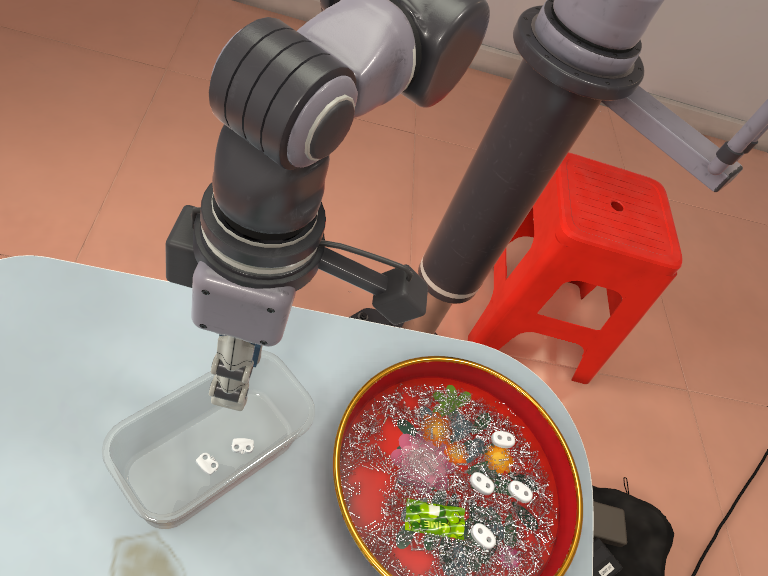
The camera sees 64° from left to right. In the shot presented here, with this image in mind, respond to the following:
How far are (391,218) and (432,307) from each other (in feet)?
2.220

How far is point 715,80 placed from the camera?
2389 millimetres

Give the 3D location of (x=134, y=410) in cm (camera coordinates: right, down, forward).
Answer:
(-22.2, 10.9, 55.0)

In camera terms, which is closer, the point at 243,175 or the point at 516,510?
the point at 243,175

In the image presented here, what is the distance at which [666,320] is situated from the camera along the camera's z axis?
72.47 inches

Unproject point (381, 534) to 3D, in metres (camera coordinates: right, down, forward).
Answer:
(-0.002, 0.215, 0.540)

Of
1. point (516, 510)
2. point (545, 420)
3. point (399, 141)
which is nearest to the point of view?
point (516, 510)

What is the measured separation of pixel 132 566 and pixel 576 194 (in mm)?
1141

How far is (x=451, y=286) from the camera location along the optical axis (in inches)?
41.68

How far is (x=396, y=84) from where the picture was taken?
0.296 meters

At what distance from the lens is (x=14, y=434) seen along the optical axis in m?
0.512

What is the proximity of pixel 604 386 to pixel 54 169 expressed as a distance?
1519 mm

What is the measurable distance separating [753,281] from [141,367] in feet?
6.851

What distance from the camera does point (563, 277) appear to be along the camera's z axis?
52.85 inches

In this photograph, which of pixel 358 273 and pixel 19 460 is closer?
pixel 358 273

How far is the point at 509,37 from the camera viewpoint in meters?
2.294

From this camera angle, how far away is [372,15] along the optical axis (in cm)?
27.8

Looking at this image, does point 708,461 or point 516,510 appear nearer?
point 516,510

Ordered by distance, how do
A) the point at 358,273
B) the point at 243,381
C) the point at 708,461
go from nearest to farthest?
the point at 358,273 → the point at 243,381 → the point at 708,461

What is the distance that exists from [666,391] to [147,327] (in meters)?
1.484

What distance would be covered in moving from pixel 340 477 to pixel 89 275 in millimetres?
322

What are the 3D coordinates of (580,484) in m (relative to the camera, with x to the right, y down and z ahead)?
(0.188, 0.188, 0.592)

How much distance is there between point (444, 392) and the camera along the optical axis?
0.644 meters
